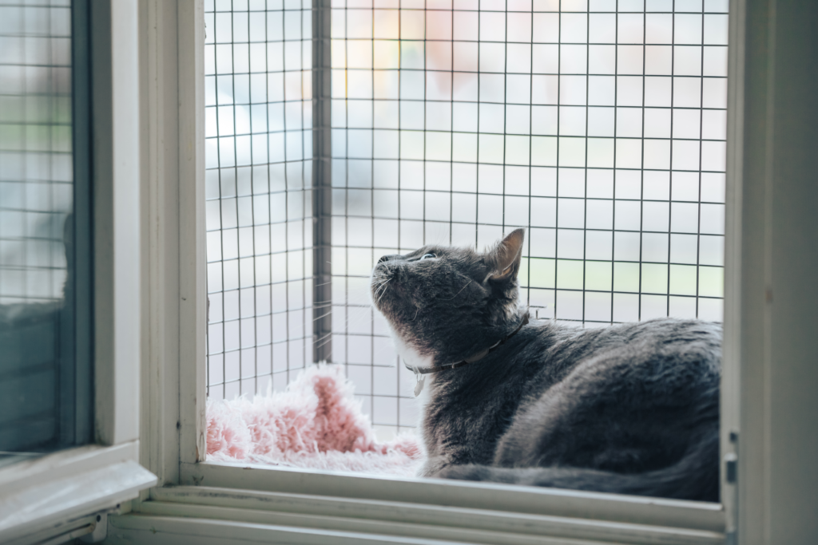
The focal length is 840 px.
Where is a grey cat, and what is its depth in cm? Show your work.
Pixel: (550, 383)
Endpoints: (374, 302), (717, 456)
Span in the image = √((717 - 374)² + (456 - 302)²) = 376 px
Actual span ≈ 26.7 cm
Distance = focal length × actual span / span in the image = 840 × 26.7 / 376 = 59.6 cm
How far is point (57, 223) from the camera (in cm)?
46.4
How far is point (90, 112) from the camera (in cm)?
46.7
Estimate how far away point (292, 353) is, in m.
0.846
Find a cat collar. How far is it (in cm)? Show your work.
Pixel: (461, 363)
Endpoints: (414, 385), (527, 321)
Span in the image = √((527 - 414)² + (385 - 321)²) = 130 px
Actual span ≈ 10.8 cm
Distance = focal length × actual span / span in the image = 840 × 10.8 / 130 = 69.8 cm
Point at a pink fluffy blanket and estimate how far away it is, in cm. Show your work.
Pixel: (307, 429)
Endpoints: (207, 417), (418, 444)
Span in the image = √((418 - 207)² + (444 - 417)²) = 213 px
Actual span ≈ 19.3 cm
Distance = focal length × actual span / span in the image = 840 × 19.3 / 213 = 76.1 cm
